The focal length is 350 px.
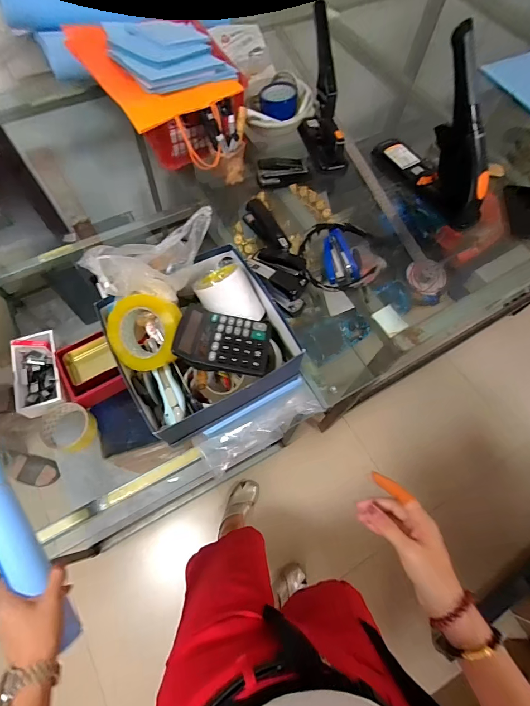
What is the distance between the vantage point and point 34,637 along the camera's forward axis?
1.354ft

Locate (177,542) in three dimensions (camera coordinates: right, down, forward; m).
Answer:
(-0.340, 0.738, 1.364)

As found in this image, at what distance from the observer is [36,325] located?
1.768 meters

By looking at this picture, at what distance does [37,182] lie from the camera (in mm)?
1395

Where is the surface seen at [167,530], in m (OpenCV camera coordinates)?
(-0.377, 0.689, 1.357)

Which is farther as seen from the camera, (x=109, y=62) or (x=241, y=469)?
(x=241, y=469)

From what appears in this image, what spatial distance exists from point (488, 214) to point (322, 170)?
117.8 centimetres

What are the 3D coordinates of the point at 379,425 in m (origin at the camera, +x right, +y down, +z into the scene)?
(0.662, 0.422, 2.031)

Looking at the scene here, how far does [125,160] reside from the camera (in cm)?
149.9

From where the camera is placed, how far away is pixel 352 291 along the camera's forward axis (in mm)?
765

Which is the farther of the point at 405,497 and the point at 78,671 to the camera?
the point at 78,671

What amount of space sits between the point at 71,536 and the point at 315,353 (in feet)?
3.796

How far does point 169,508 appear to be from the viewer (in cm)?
136.2

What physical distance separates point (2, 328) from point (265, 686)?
1.748 metres

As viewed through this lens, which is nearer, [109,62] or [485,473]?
[109,62]

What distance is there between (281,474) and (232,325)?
115.9cm

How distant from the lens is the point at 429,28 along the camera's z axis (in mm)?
1747

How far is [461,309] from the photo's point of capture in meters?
1.728

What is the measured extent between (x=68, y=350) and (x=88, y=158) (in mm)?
1150

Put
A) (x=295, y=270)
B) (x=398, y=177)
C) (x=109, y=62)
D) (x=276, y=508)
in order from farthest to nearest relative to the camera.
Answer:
(x=276, y=508) > (x=398, y=177) > (x=109, y=62) > (x=295, y=270)

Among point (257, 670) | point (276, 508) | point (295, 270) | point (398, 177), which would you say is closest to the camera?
point (257, 670)

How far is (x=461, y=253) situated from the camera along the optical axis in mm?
1727

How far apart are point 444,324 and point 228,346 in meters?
1.554
